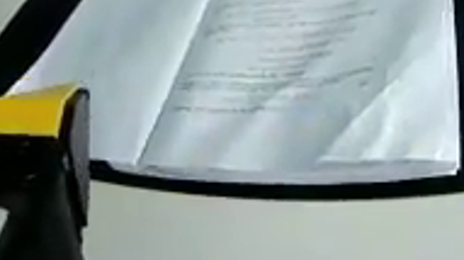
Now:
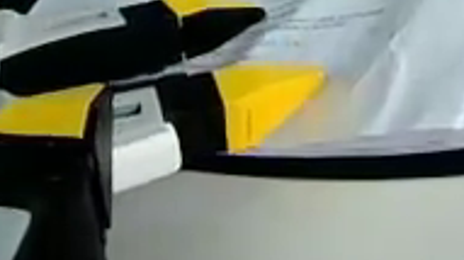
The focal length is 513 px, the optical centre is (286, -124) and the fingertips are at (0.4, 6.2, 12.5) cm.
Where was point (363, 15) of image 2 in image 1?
[357, 72]
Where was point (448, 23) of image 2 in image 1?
[428, 79]
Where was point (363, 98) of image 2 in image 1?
[360, 133]
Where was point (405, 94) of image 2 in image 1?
[395, 133]
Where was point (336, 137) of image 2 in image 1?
[336, 165]
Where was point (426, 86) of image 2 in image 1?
[412, 127]
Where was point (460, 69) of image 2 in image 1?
[438, 115]
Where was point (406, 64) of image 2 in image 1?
[396, 110]
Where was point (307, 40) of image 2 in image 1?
[312, 93]
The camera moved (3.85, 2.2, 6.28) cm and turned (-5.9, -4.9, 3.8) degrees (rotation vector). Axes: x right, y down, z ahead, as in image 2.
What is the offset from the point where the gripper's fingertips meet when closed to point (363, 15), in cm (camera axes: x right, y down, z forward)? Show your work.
Match in image 1: (357, 72)
Lens distortion: too large to triangulate
Depth ≈ 21.1 cm
Right of the camera ≈ 3.3 cm
Down from the camera ≈ 5.9 cm
Offset = (right, down, depth) - fingertips = (3.3, 5.9, 21.1) - (0.4, 6.2, 12.5) = (2.9, -0.3, 8.6) cm
If I closed now, would that point be between the fingertips? no
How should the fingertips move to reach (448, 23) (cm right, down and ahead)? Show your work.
Match in image 1: (428, 79)
Lens distortion: too large to triangulate
Depth ≈ 18.5 cm
Right of the camera ≈ 6.2 cm
Down from the camera ≈ 5.6 cm
Offset = (right, down, depth) - fingertips = (6.2, 5.6, 18.5) - (0.4, 6.2, 12.5) = (5.8, -0.6, 6.0) cm
If I closed now, would that point be between the fingertips? no
